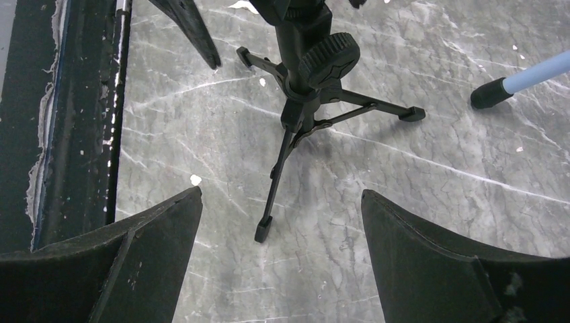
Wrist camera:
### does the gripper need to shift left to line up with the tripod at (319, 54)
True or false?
False

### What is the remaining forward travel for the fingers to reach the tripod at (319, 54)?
53 millimetres ahead.

